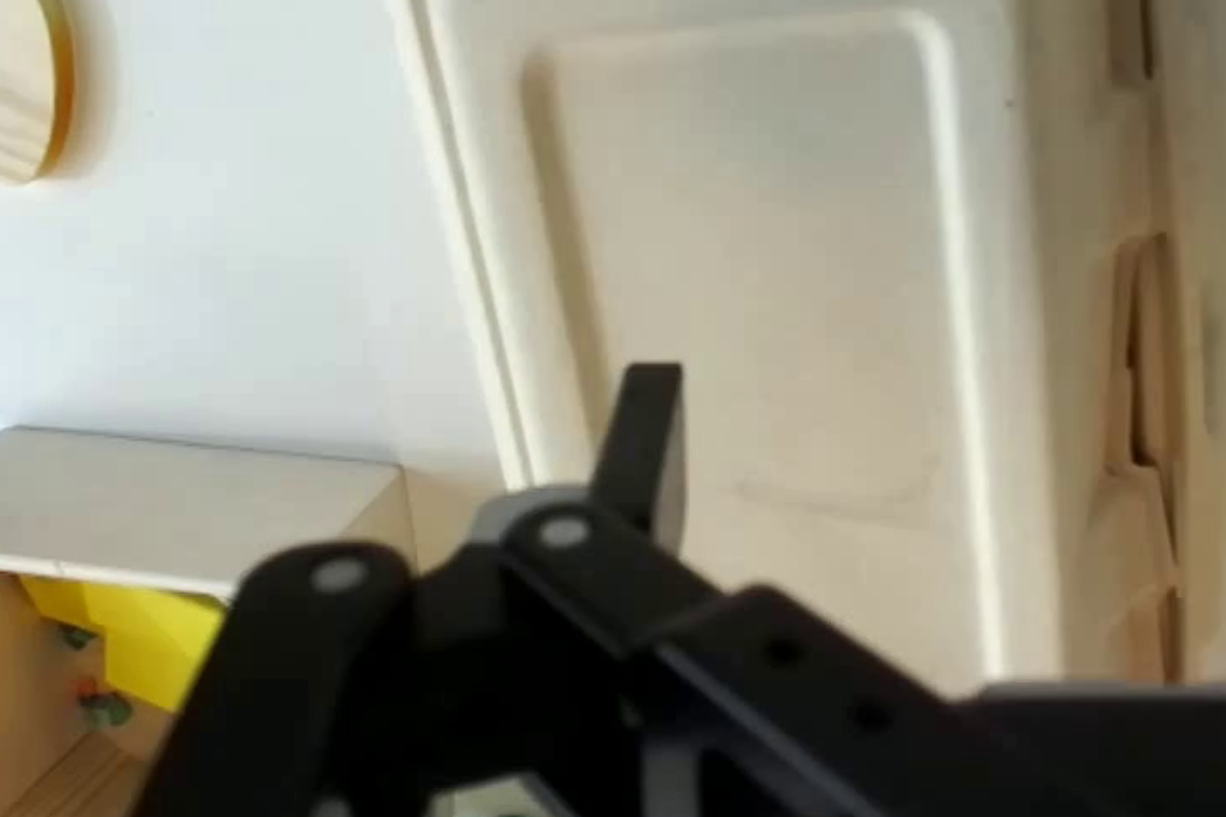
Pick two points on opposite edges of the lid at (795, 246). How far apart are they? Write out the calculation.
Actual span ≈ 14.1 cm
Edge pixels: (463, 280), (1158, 209)
Span in pixels = √((1158 - 463)² + (280 - 209)²) = 699 px
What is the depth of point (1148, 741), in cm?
9.1
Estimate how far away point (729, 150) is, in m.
0.229
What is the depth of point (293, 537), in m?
0.330
